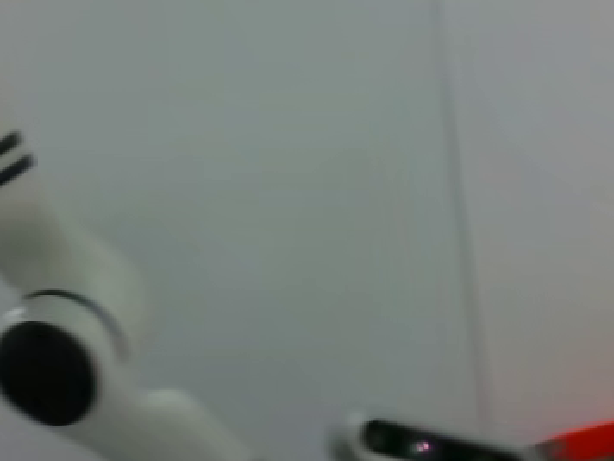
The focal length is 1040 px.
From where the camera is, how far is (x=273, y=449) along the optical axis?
806mm

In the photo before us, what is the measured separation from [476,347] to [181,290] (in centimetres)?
23.3

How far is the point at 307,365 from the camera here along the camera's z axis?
810mm

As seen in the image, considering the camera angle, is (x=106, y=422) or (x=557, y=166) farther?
(x=557, y=166)

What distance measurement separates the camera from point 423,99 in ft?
2.671

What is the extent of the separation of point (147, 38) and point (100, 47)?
0.120ft

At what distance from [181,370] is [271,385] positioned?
0.233 feet

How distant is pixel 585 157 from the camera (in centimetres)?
81.5

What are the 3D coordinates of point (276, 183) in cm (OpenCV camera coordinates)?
(-2.3, -3.6, 81.1)

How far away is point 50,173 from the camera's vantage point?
80.0 centimetres

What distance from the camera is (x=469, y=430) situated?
2.656 ft

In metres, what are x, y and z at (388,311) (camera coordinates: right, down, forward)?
(0.064, 0.063, 0.812)

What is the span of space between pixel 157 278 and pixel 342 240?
0.481 ft

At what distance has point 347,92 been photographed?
0.813 m

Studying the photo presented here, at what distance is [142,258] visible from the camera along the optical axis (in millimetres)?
806

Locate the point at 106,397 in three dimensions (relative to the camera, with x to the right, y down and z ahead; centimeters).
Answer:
(-10.5, 8.8, 54.2)

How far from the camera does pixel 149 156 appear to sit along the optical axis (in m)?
0.808

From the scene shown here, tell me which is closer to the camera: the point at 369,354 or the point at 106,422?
the point at 106,422

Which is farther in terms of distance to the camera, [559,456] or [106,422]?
[559,456]

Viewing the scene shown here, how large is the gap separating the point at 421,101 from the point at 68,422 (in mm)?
402

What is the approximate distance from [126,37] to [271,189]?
162 millimetres
